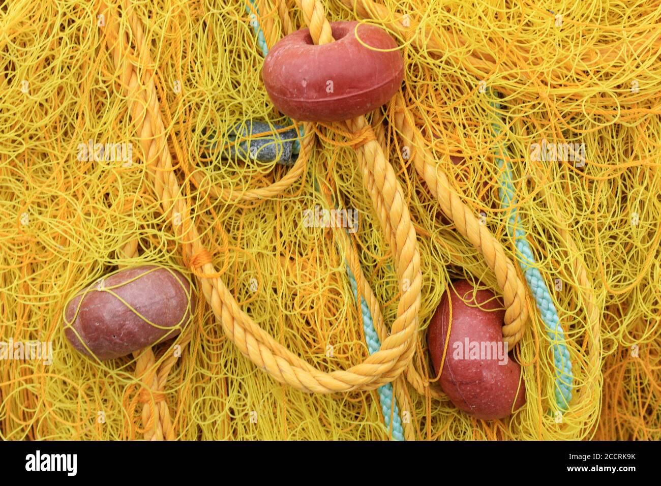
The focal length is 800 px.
> How much length does the donut-shaped red float @ <333, 72> have, in centimetres?
11.5 centimetres
> The donut-shaped red float @ <333, 72> is how far from the camera, in centimetres?
64.8 centimetres
> What is the longest dimension of the red plastic float @ <475, 354>, in centimetres?
12.5 centimetres
